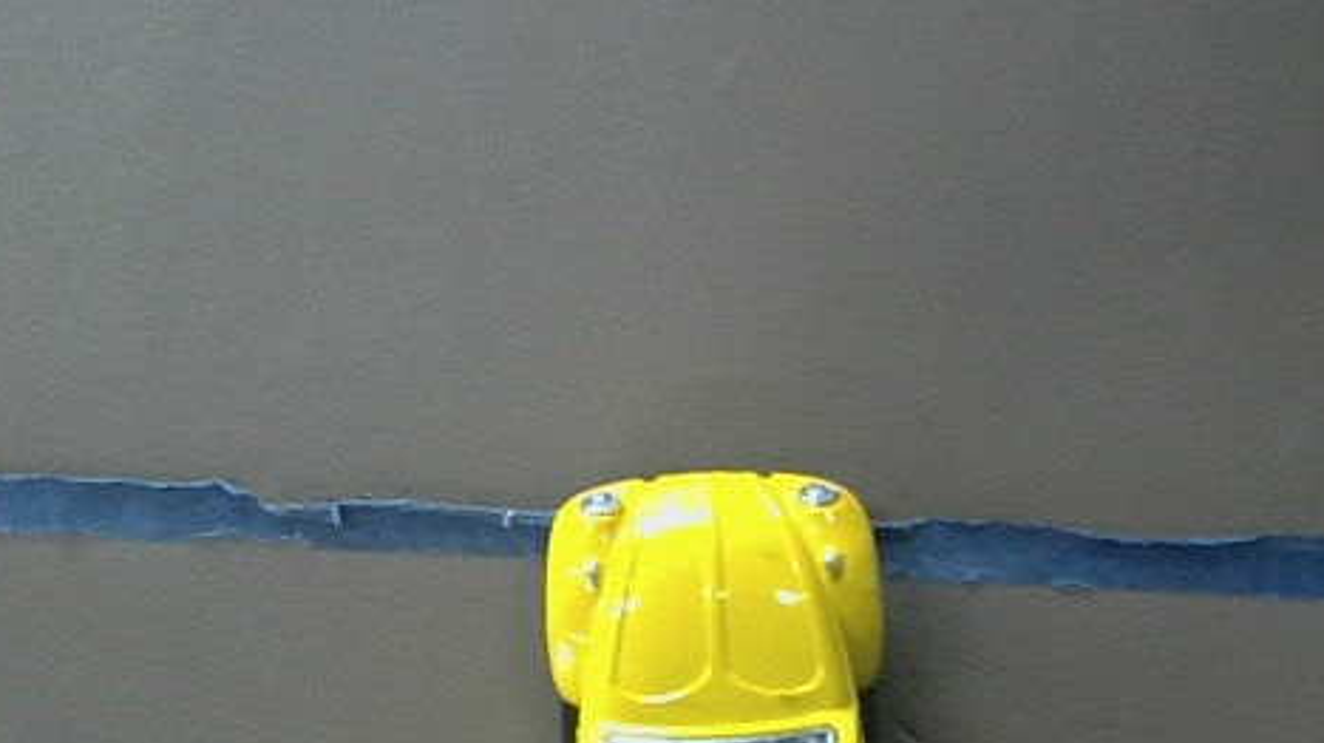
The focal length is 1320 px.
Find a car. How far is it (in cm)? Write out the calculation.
Pixel: (713, 596)
Opposite edges: (568, 738), (860, 729)
Span in pixels = √((860 - 568)² + (738 - 729)²) = 292 px
Real span ≈ 3.9 cm
Depth = focal length · real span / span in pixels = 1320 · 3.9 / 292 = 17.6 cm
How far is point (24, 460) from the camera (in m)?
0.204
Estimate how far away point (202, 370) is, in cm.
20.8
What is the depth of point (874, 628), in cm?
18.5
